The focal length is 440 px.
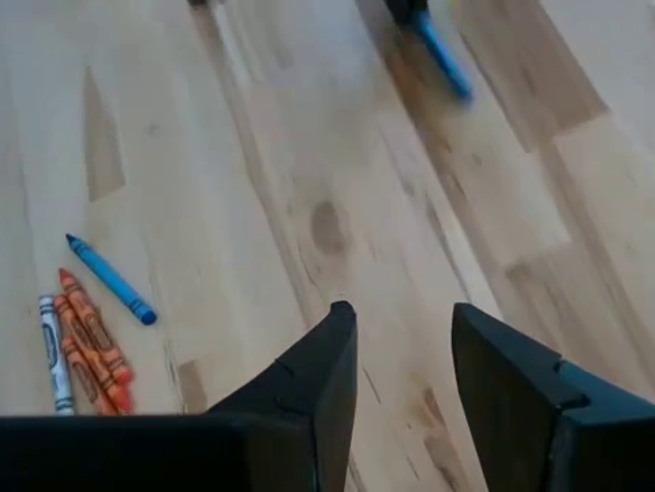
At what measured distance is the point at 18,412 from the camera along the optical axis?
0.968ft

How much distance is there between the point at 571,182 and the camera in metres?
0.201

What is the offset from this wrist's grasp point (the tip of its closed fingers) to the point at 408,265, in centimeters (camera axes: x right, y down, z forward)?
(2.1, -0.8, 11.5)

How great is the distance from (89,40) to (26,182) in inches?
4.50

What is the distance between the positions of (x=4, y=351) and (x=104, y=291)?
0.281 feet

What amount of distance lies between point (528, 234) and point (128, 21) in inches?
12.40

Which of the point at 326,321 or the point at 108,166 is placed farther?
the point at 108,166

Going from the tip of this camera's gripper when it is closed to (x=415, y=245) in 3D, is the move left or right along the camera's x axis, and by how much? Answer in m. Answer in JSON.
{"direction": "right", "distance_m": 0.024}

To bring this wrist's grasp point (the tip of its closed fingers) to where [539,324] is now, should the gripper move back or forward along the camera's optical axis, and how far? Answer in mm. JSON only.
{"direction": "forward", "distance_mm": 87}

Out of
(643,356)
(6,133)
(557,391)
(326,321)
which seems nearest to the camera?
(557,391)

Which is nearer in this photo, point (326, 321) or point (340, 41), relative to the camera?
point (326, 321)

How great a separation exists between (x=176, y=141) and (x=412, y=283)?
7.07 inches

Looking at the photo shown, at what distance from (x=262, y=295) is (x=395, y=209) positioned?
3.41 inches

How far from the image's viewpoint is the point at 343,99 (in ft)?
0.840

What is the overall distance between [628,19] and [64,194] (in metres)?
0.357

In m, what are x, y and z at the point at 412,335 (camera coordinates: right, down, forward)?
(0.042, 0.044, 0.215)

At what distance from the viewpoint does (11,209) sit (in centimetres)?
33.6

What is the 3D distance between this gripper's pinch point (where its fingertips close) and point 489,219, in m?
0.124

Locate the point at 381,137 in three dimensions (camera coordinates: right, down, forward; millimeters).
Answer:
(30, -60, 242)

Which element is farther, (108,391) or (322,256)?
(108,391)

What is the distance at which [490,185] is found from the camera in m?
0.215

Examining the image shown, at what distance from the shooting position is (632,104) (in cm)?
19.8

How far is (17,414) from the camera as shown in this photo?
29.4 centimetres

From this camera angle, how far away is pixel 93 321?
28.3cm

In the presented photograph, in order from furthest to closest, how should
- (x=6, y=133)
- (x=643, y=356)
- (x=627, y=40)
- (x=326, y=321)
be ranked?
(x=6, y=133) → (x=627, y=40) → (x=643, y=356) → (x=326, y=321)

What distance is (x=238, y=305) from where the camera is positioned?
0.254 m

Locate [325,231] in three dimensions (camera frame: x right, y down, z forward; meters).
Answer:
(0.000, -0.008, 0.243)
